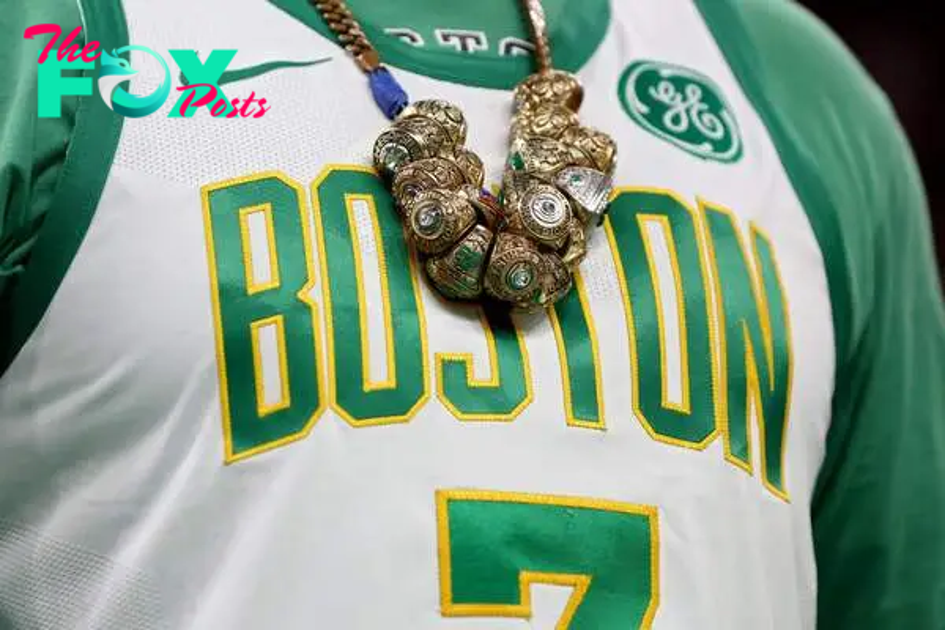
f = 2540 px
Please give distance of the small green logo seen at (681, 109) from the green letter seen at (752, 347). Use millimetres. Roughly is fine.
My estimate is 124 millimetres.
Camera distance of the green letter seen at (752, 347) in millimetres? Roughly is fine.
Estimated at 1121 millimetres.
What's the distance between the gold pendant seen at (528, 203) and the point at (585, 246) in millimetres? Roughly is fine.
They're about 34 millimetres apart.
nearer the camera? the point at (585, 246) or the point at (895, 287)
The point at (585, 246), I think.
Could you estimate how far the gold pendant seen at (528, 203) is from the camera in millimetres? Roughly is fine.
1060 millimetres from the camera.
What's the camera depth reading for the small green logo seen at (681, 109) in millimetres? Roughly is fine.
Roughly 1174 millimetres.
